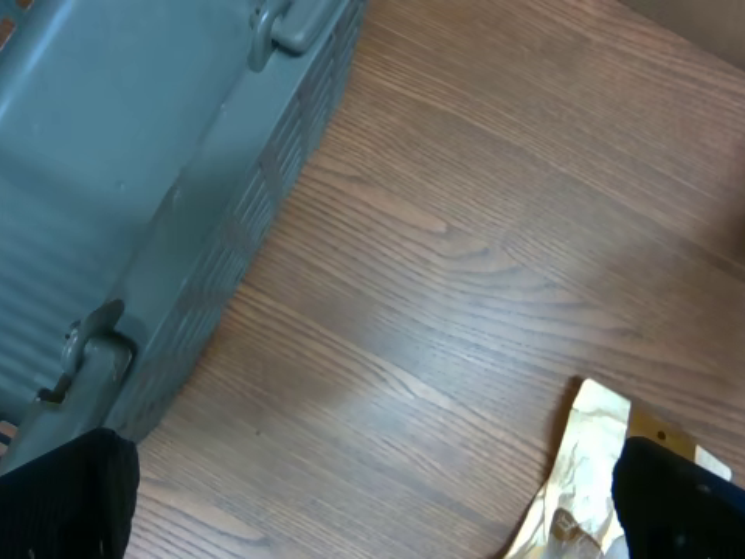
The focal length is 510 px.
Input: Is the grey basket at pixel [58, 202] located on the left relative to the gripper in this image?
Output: yep
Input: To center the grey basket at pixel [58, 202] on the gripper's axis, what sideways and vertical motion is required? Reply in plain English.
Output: The alignment correction needed for the grey basket at pixel [58, 202] in the gripper frame is 9.7 inches to the left and 1.8 inches down.
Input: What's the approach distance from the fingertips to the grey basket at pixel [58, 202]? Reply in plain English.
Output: Along where the gripper points, the separation between its tips and the grey basket at pixel [58, 202] is 12.1 inches.
